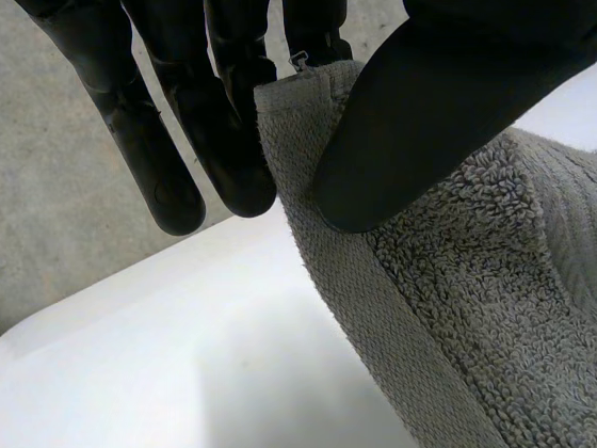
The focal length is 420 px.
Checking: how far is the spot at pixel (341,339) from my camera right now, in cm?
around 27.4 centimetres
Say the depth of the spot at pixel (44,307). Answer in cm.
around 59.8 centimetres
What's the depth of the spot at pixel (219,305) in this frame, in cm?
around 38.7 centimetres
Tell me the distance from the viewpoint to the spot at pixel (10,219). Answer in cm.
around 56.4 centimetres
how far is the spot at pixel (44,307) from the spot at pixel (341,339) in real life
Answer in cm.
around 51.2 centimetres
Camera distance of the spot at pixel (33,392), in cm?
around 37.4 centimetres
